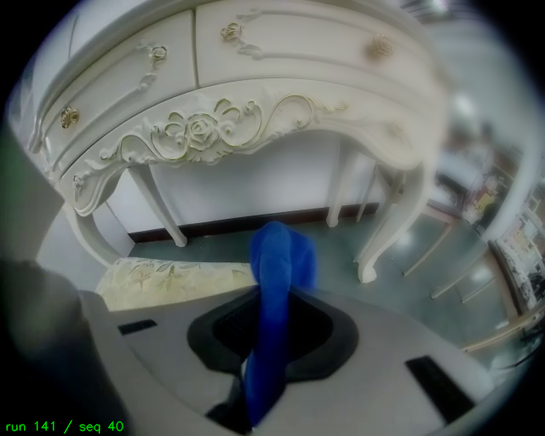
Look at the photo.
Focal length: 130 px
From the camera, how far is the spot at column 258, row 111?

109 mm

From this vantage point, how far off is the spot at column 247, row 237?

735 mm

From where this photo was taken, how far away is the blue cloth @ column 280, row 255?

107 mm

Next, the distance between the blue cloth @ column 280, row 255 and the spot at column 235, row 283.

57 mm

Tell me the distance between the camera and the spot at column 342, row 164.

510 mm

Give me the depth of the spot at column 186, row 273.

125 mm

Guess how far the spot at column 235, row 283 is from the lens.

118 mm

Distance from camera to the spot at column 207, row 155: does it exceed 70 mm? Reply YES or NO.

YES

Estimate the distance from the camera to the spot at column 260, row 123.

117 mm

